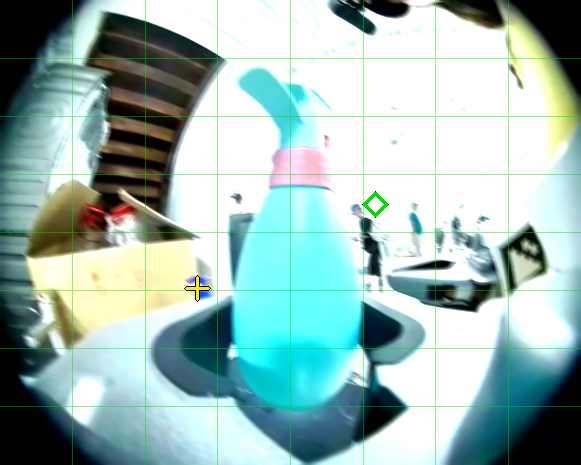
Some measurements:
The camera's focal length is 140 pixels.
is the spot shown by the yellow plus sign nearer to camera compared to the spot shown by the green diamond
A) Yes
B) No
A)
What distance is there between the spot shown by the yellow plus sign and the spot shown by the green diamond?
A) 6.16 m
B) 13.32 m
A)
